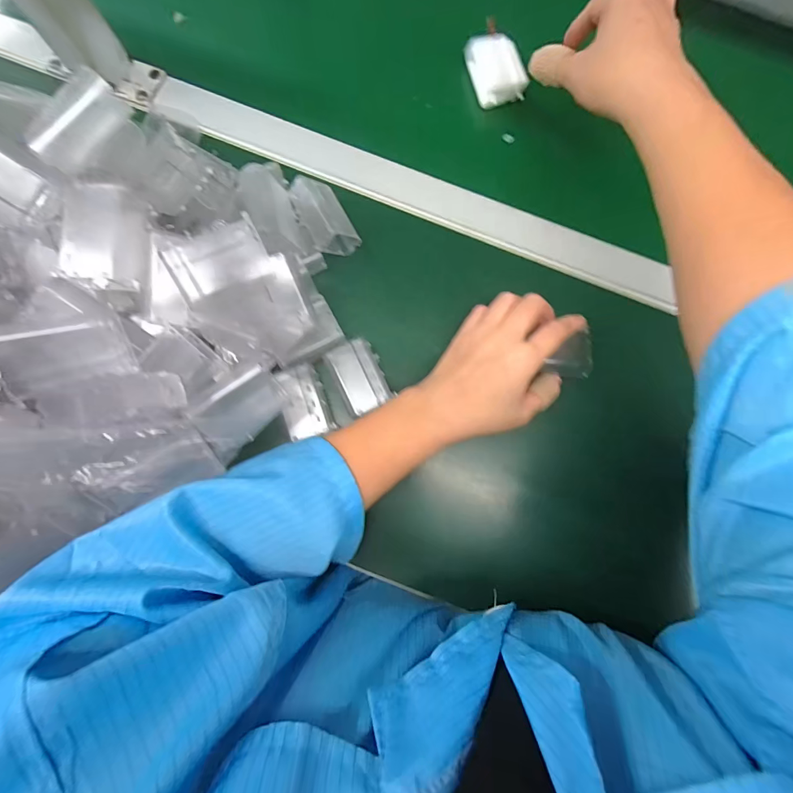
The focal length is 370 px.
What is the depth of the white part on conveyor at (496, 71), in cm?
34.4
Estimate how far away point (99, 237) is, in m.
0.203
